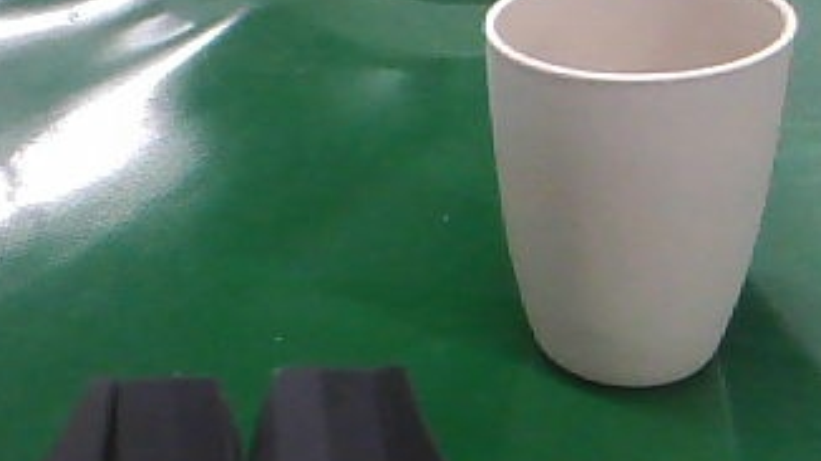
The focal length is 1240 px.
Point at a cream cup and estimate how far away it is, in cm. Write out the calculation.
Pixel: (640, 172)
Opposite edges: (497, 177), (771, 177)
Span in pixels = 771 - 497 = 274 px
True span ≈ 7.0 cm
Distance from the camera = focal length * true span / span in pixels = 1240 * 7.0 / 274 = 31.7 cm
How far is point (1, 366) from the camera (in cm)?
39.6
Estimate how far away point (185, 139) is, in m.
0.526
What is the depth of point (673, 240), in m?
0.321
